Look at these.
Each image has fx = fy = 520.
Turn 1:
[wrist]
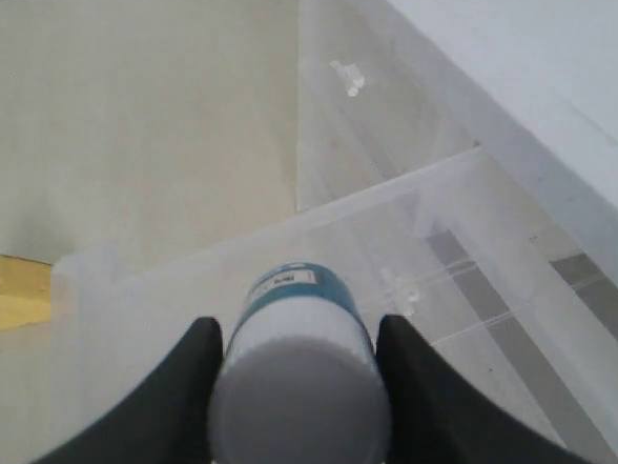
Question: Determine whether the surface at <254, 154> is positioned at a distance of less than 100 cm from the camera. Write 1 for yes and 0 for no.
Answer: 1

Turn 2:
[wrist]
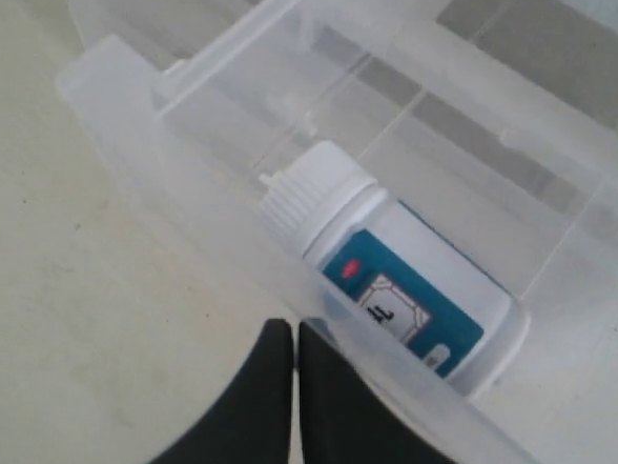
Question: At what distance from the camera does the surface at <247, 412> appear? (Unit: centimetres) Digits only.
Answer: 7.8

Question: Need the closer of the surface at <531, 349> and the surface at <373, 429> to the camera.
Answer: surface at <373, 429>

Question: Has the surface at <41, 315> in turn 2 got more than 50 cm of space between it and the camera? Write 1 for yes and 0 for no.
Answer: 0

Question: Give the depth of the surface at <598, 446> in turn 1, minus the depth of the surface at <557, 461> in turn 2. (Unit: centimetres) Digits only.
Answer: -12.6

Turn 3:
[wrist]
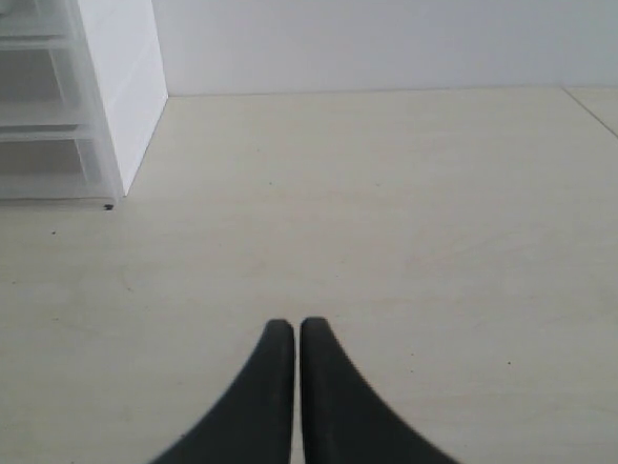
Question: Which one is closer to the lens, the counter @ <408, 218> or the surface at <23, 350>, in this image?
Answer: surface at <23, 350>

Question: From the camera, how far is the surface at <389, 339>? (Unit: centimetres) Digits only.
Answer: 34.5

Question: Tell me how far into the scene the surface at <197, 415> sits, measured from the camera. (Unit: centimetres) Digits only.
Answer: 30.1

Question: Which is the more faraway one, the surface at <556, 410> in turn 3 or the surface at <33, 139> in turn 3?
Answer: surface at <33, 139> in turn 3

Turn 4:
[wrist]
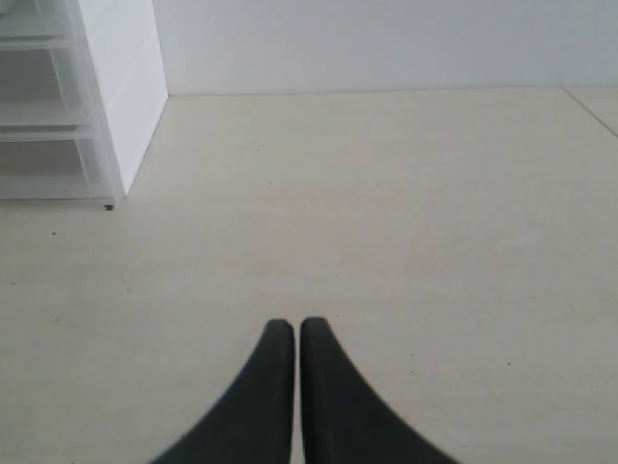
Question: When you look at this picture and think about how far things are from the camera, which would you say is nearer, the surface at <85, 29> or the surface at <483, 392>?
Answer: surface at <483, 392>

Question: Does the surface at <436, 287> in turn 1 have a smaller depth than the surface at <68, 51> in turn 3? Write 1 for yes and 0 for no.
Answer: 1

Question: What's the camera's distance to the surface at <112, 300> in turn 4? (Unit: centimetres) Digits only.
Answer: 37.5

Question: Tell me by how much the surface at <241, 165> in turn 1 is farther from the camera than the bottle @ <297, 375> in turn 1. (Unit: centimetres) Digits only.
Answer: 41.9

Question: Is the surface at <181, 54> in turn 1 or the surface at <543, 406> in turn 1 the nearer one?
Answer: surface at <543, 406> in turn 1

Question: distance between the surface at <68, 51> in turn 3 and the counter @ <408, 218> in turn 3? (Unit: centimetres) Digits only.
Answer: 30.5

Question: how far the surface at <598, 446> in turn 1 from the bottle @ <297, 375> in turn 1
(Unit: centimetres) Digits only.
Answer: 14.0

